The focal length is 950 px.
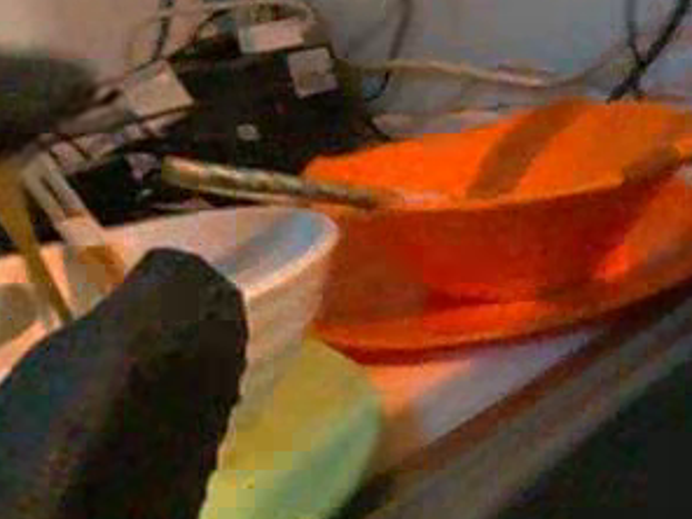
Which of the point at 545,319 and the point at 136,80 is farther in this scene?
the point at 136,80

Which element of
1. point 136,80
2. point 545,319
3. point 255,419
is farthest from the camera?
point 136,80

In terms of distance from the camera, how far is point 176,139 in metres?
0.769

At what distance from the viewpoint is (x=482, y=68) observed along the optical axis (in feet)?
2.173

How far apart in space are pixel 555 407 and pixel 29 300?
198 millimetres

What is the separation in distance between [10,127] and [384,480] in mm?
144

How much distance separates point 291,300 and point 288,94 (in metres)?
0.486

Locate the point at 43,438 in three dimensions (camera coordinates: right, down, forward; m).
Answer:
(-0.020, 0.012, 0.069)

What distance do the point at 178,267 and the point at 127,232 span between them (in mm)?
300

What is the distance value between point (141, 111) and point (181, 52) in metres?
0.072

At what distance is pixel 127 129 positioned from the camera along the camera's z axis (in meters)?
0.811

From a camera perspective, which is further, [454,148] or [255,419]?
[454,148]

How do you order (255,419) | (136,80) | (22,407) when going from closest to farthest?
1. (22,407)
2. (255,419)
3. (136,80)

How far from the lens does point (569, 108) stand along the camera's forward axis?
19.00 inches

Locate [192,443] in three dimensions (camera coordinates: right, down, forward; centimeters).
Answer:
(-1.3, 1.6, 8.6)

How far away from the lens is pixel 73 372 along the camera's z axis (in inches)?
2.96

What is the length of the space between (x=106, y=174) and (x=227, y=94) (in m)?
0.160

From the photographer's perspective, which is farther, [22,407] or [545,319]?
[545,319]

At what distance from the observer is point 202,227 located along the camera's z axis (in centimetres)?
38.1

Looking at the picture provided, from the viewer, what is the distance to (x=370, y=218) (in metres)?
0.361

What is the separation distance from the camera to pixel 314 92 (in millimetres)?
753

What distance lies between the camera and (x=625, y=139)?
44.6cm

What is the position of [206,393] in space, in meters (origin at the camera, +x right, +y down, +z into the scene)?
(-0.012, 0.012, 0.089)
